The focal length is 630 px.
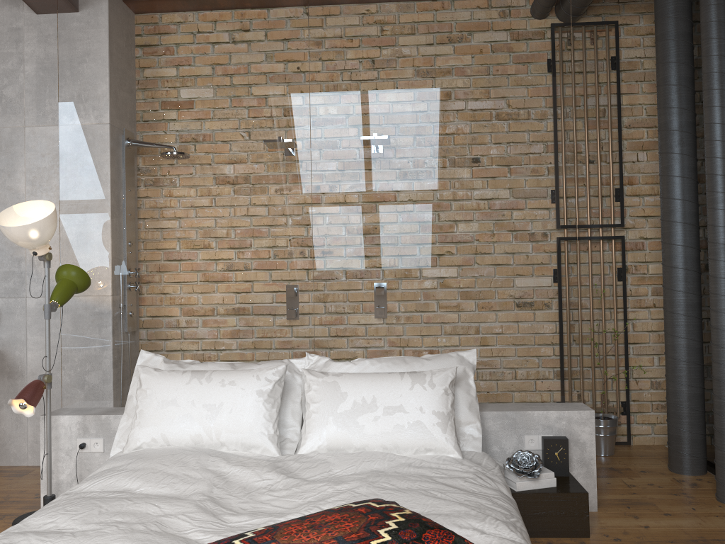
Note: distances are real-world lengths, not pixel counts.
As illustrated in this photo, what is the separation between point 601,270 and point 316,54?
237cm

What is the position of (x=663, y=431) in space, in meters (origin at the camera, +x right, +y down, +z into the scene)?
(2.06, 1.09, 4.30)

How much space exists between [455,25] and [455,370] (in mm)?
1838

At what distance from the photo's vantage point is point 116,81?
348cm

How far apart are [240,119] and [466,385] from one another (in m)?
1.86

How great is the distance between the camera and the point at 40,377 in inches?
120

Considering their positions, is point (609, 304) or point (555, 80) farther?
point (609, 304)

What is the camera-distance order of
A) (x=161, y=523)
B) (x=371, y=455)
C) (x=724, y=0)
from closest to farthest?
(x=161, y=523) → (x=371, y=455) → (x=724, y=0)

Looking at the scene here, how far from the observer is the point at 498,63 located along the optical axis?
3.36 m

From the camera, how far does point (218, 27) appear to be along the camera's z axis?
3.45 m

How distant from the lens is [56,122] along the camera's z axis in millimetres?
4149

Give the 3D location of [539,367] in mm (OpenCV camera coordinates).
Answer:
(937, 503, 3316)

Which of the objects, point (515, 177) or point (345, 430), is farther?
point (515, 177)

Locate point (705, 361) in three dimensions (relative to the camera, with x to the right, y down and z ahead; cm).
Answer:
(207, 54, 380)

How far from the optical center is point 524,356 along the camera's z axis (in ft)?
10.9

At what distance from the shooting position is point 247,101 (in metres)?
3.44

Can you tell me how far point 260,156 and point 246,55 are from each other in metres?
0.56

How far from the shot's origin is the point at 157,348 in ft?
11.3

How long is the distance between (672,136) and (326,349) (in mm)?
2366

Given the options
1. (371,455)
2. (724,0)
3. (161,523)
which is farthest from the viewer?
(724,0)

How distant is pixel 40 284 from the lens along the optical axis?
4.13 m

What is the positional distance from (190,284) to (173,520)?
1627 mm

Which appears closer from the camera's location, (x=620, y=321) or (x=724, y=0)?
(x=724, y=0)
